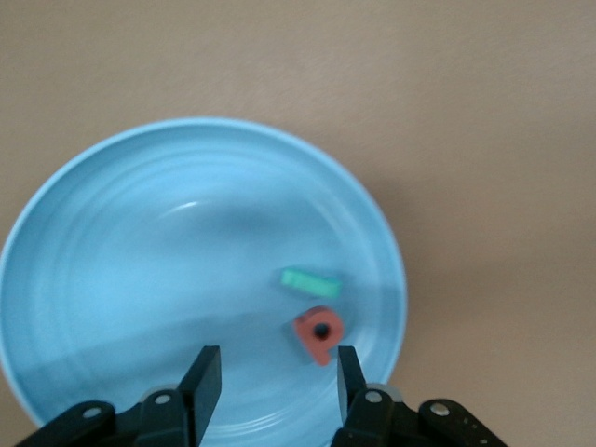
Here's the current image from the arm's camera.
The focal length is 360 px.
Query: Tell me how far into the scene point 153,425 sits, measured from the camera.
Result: Approximately 4 in
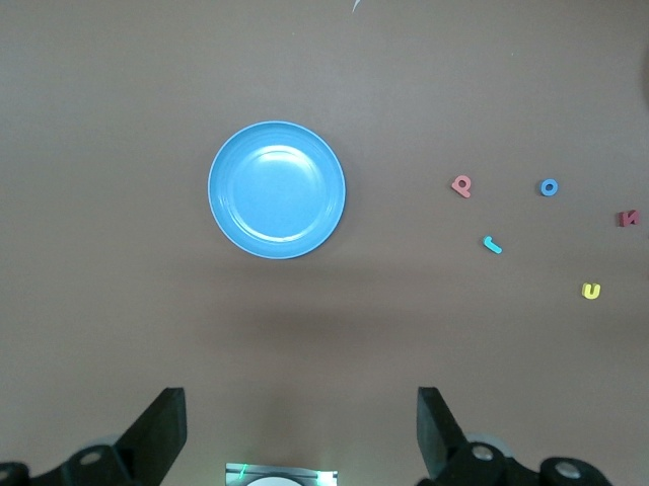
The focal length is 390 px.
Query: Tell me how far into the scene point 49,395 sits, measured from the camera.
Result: Approximately 26 in
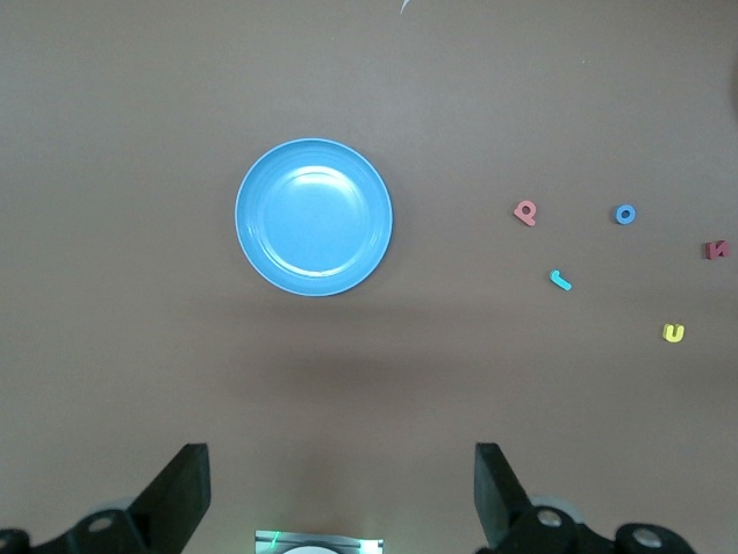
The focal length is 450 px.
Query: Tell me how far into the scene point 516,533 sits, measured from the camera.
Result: Approximately 4 in
